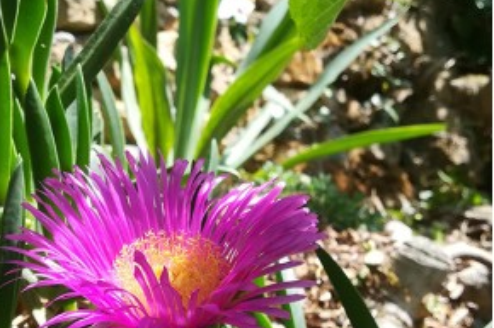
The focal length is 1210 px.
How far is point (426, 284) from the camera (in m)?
0.603
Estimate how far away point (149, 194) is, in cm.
36.7
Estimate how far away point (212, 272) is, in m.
0.349
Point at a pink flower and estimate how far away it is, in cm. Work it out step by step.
Pixel: (166, 257)
Edges: (26, 250), (298, 260)
Size in the image = √((298 − 26)² + (260 − 250)²) = 272 px
Actual size ≈ 7.9 cm
Distance = focal length × actual size / size in the image = 1210 × 7.9 / 272 = 35.1 cm
